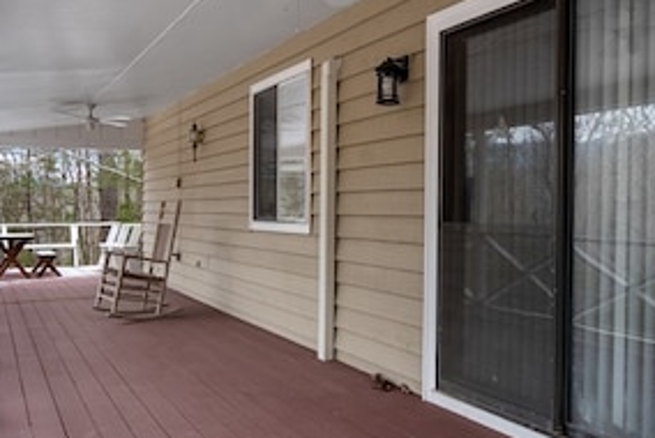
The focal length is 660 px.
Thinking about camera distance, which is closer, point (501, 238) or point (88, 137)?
point (501, 238)

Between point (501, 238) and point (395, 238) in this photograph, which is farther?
point (395, 238)

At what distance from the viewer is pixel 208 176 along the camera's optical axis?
7225 mm

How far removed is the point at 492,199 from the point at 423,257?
0.60 metres

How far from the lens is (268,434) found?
306 centimetres

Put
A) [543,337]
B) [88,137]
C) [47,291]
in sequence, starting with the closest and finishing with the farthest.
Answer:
1. [543,337]
2. [47,291]
3. [88,137]

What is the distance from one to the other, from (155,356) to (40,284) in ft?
17.8

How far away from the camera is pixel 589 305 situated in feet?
8.39

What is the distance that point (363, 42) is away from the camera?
414 centimetres

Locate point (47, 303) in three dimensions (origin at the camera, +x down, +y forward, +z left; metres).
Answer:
(0.92, 7.53, 3.02)

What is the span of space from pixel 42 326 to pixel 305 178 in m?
2.89

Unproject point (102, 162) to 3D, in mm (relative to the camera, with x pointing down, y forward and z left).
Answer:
(-1573, 19140, 6169)

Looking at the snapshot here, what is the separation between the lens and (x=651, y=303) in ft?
7.55

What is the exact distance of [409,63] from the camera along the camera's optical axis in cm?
368

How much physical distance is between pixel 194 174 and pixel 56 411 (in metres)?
4.45

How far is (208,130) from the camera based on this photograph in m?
7.14

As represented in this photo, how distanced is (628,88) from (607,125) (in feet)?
0.52

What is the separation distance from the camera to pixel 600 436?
2.50 meters

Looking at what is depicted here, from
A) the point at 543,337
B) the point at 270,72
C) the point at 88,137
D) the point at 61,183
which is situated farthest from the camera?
the point at 61,183

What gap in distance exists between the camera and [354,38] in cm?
425

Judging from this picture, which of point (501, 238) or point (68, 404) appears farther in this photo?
point (68, 404)

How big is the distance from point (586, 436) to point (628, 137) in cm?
120

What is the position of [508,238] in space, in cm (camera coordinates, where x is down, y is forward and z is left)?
(9, 299, -85)
